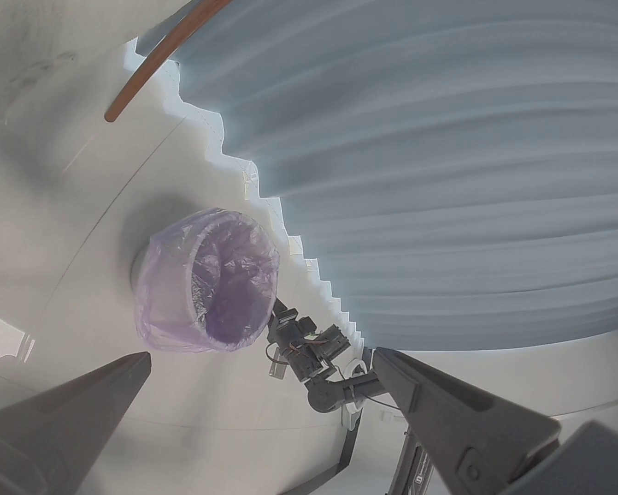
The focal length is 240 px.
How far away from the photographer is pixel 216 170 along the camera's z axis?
65.2cm

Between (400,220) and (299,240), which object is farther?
(299,240)

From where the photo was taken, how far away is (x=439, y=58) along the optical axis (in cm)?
39.6

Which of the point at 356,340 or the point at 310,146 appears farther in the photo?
the point at 356,340

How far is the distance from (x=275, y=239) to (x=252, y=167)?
0.29 metres

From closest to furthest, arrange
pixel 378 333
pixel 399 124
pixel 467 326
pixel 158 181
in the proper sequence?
pixel 158 181 → pixel 399 124 → pixel 467 326 → pixel 378 333

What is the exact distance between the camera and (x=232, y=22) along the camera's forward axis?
394 millimetres

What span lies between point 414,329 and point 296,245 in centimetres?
110.1

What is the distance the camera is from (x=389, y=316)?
1.48 metres

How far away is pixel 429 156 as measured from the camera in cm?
58.1

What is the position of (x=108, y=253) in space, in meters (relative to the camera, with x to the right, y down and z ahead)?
(-0.387, 0.016, 0.362)

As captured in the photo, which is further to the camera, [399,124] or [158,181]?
[399,124]

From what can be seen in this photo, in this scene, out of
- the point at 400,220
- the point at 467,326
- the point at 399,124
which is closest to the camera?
the point at 399,124

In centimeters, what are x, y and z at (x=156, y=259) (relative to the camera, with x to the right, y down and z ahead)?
(-20.8, 1.8, 28.4)

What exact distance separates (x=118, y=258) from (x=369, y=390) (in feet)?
1.74

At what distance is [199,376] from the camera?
54.1 cm

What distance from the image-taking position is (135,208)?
0.42 meters

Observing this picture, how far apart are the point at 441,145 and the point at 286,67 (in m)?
0.43

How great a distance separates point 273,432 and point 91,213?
1.02m

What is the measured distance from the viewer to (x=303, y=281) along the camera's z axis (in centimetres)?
110.5

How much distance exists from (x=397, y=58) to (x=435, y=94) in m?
0.12

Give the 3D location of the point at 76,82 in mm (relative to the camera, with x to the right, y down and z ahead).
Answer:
(-456, -345, 270)

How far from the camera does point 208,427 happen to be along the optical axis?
0.54 m
